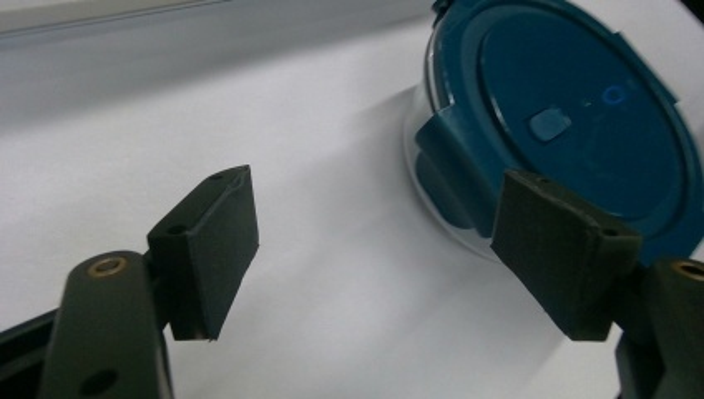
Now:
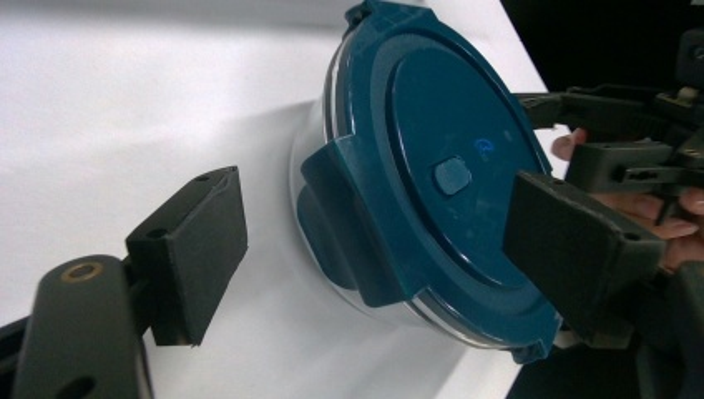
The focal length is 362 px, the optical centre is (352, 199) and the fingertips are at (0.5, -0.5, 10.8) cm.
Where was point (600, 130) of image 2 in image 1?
out of view
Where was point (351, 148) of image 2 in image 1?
[452, 115]
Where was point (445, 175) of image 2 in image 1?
[541, 124]
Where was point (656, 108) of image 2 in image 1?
out of view
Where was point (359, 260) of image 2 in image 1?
[472, 204]
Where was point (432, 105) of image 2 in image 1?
[524, 66]
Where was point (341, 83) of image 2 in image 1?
[436, 66]
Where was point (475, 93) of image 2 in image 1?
[570, 45]
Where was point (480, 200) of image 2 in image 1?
[580, 141]
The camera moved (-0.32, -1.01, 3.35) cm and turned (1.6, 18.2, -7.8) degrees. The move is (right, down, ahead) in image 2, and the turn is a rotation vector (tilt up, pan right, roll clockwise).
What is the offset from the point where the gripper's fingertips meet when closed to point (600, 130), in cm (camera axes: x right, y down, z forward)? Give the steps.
In image 1: out of view, so can't triangulate
Depth ~ 22.8 cm
Right of the camera ~ 15.8 cm
Down from the camera ~ -4.4 cm
Offset = (right, down, depth) - fingertips = (15.8, -4.4, 22.8) - (0.5, -0.5, 10.8) = (15.3, -3.9, 12.0) cm
If I closed now, would that point be between the fingertips? no
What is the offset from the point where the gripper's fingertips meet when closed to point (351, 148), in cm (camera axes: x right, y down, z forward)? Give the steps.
In image 1: (452, 115)
Lens distortion: small
Corrected for the turn = (452, 115) rotated by (-1.6, -18.2, 7.8) degrees = (344, 135)
Shift in y = 135 - 148 = -13 px
Pixels from centre = 135 - 199 = -64 px
Depth = (focal length * move down - pixels from centre * move ahead) / shift = (362 * (-1.01) - (-64) * 3.35) / (-13) = (-365.62 - (-214.4)) / (-13) = -151.22 / (-13) = 11.6 cm
Right of the camera = (x - centre x) * depth / focal length = (351 - 352) * 11.6 / 362 = 0.0 cm
Down from the camera = (y - centre y) * depth / focal length = (148 - 199) * 11.6 / 362 = -1.6 cm
Offset = (right, down, depth) - fingertips = (0.0, -1.6, 11.6) - (0.5, -0.5, 10.8) = (-0.5, -1.1, 0.8) cm
If I closed now, would that point be between the fingertips? maybe
